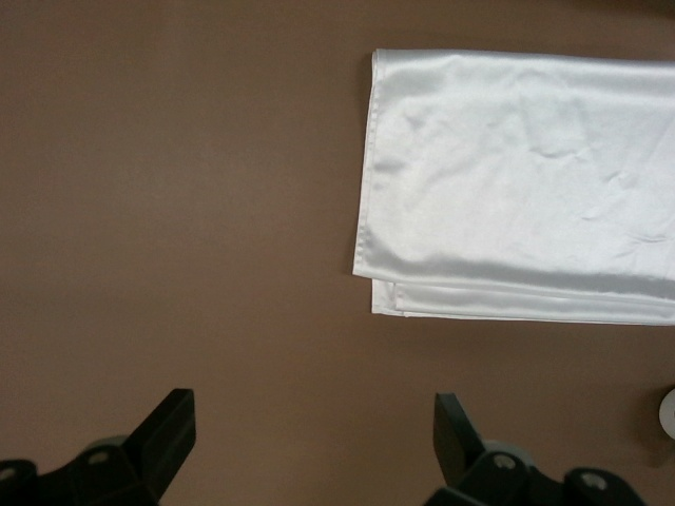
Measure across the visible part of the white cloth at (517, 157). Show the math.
Real size ≈ 35.9 cm
Edge pixels: (513, 318), (521, 54)
Size in pixels = √((521 − 513)² + (318 − 54)²) = 264 px
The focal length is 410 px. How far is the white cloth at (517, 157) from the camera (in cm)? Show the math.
Distance from the camera = focal length × real size ÷ size in pixels = 410 × 35.9 ÷ 264 = 55.8 cm
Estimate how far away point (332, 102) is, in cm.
55.9
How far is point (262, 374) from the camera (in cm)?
58.8
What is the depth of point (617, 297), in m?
0.57
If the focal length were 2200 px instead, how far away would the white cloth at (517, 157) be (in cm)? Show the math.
Distance from the camera = focal length × real size ÷ size in pixels = 2200 × 35.9 ÷ 264 = 299.2 cm
